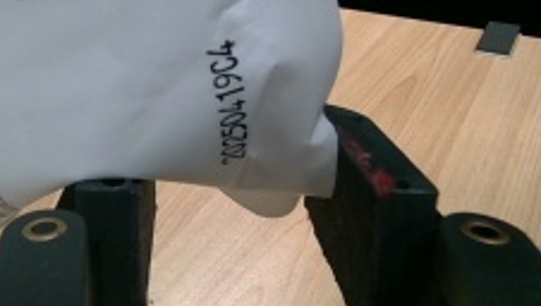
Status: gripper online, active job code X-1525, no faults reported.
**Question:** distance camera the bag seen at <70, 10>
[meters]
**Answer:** Estimated at 0.062 meters.

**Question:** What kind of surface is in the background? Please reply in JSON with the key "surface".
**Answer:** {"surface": "light wood-grain tabletop"}

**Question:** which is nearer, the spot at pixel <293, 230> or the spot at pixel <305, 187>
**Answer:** That's the spot at pixel <305, 187>.

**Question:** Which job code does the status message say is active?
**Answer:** The active job code is X-1525.

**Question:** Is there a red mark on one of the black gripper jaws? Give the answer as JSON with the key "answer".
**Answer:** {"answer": "yes"}

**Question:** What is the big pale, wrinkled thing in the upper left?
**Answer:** A white plastic bag or packet

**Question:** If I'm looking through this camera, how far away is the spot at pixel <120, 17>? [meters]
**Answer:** Estimated at 0.062 meters.

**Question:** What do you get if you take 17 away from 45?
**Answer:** 28

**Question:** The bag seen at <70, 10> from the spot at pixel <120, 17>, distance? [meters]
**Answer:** Best guess: 0.007 meters.

